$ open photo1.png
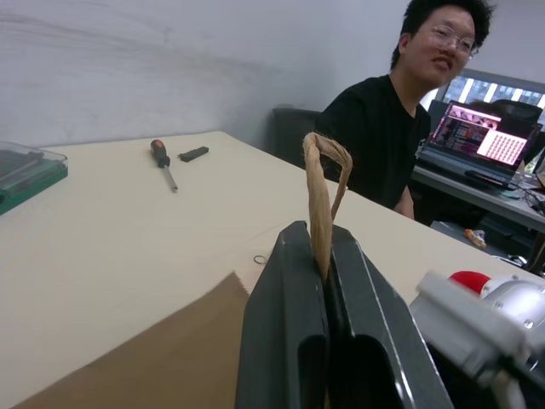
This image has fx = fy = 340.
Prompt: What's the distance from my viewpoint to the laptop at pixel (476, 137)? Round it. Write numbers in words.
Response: One hundred twenty-five centimetres

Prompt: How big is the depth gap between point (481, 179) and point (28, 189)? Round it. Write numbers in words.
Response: Sixty-eight centimetres

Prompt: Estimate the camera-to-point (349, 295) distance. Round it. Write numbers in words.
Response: Six centimetres

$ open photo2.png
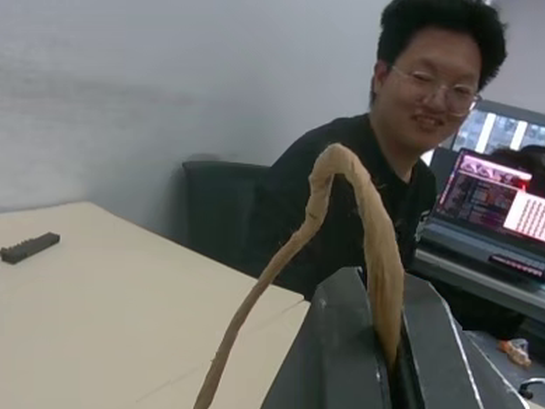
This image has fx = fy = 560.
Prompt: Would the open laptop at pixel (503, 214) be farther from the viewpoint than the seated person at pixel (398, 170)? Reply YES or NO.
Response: YES

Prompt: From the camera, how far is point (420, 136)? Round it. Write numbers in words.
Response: Eighty-seven centimetres

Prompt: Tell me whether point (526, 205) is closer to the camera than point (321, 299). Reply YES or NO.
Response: NO

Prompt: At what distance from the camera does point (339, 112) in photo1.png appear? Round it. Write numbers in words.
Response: Ninety centimetres

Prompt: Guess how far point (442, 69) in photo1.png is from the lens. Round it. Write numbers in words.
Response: Eighty-six centimetres

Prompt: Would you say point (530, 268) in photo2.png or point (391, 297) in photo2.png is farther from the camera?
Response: Point (530, 268) in photo2.png

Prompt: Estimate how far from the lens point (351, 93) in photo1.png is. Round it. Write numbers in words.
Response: Ninety-one centimetres

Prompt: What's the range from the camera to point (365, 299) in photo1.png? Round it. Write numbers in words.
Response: Six centimetres

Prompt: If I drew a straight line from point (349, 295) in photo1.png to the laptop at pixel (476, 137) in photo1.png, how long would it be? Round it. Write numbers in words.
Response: One hundred forty-three centimetres

